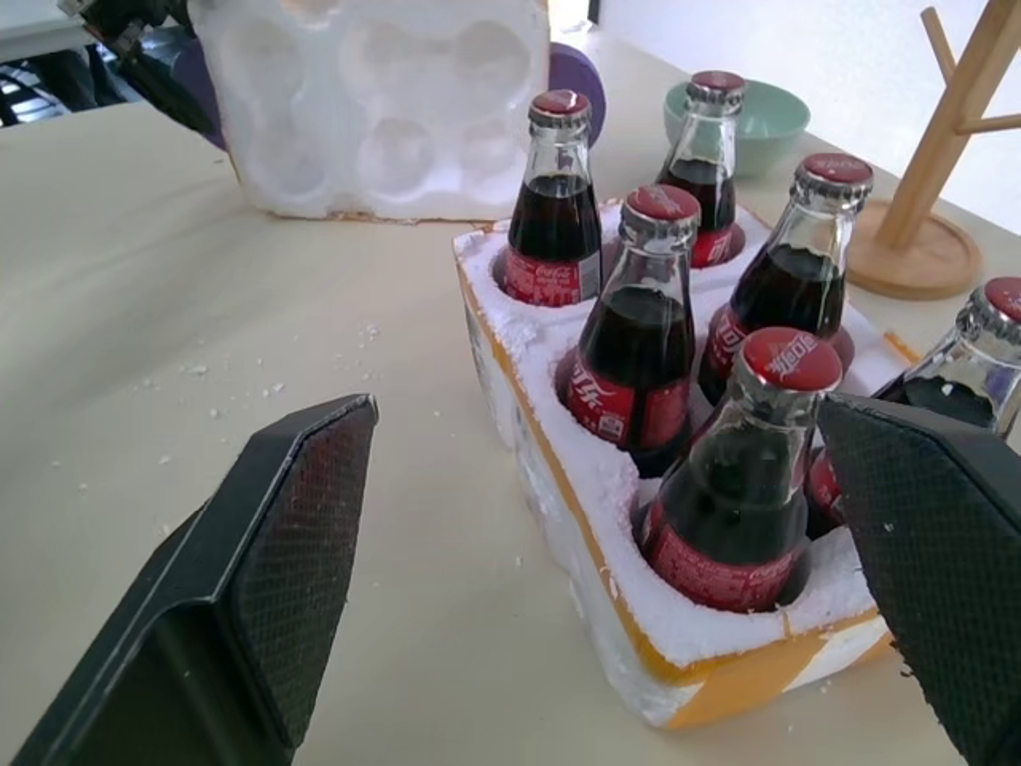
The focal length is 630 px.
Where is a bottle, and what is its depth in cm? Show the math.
Position in the image: (792, 286)
Opposite edges: (752, 263), (841, 313)
Size in pixels = √((841 - 752)² + (313 - 263)²) = 102 px
Real size ≈ 4.2 cm
Distance from the camera = focal length · real size / size in pixels = 630 · 4.2 / 102 = 25.9 cm
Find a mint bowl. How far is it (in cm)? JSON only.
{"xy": [774, 115], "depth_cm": 63.0}
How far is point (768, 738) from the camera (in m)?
0.257
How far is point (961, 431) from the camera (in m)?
0.077
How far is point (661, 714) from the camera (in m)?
0.233
